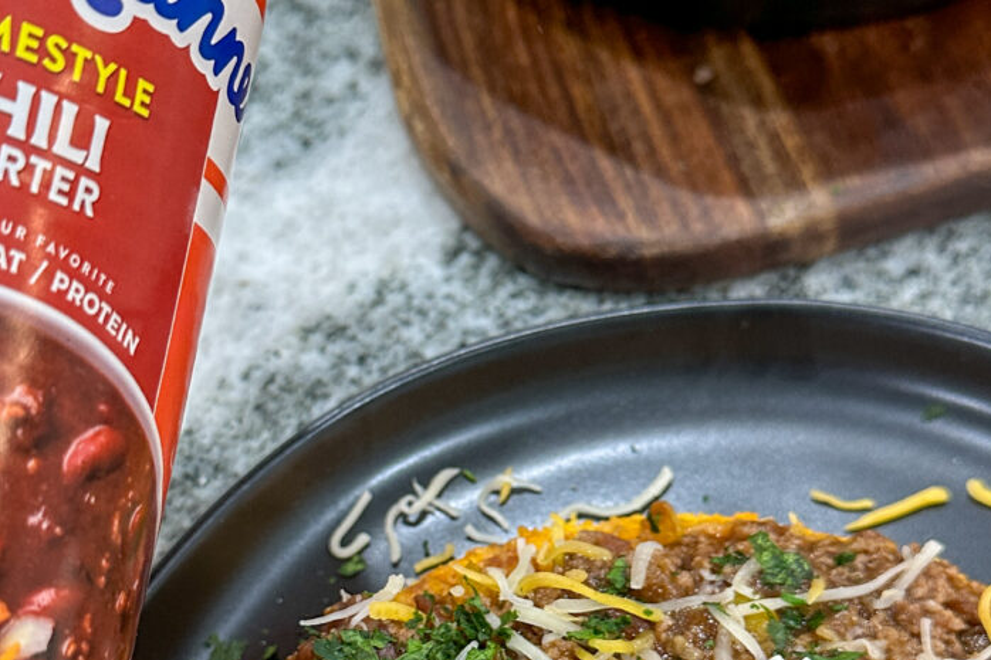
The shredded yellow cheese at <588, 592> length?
That's around 28 millimetres.
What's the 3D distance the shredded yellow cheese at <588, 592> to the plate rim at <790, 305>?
Around 84 millimetres, point to point.
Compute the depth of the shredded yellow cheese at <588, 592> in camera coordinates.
The depth is 297 millimetres.
